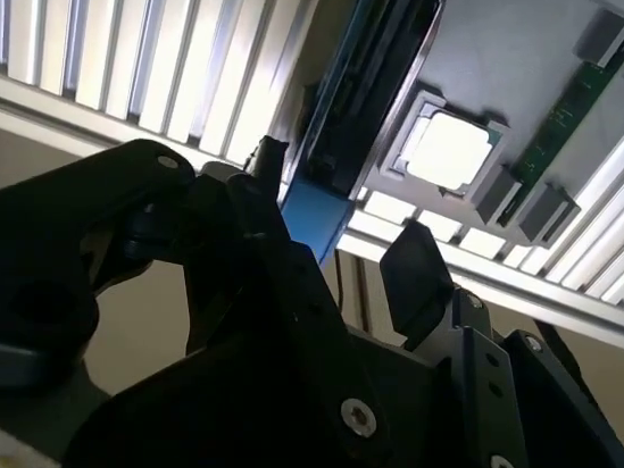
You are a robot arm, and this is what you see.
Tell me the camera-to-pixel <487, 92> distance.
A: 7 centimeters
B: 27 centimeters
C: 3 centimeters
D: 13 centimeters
B

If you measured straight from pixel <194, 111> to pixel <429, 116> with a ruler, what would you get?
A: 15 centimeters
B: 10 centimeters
A

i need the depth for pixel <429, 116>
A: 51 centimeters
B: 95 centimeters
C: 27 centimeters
C

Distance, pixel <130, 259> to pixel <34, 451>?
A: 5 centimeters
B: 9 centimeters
A

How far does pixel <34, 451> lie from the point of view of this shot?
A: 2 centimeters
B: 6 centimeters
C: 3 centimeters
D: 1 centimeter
B

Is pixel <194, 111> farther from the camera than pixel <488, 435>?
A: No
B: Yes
B

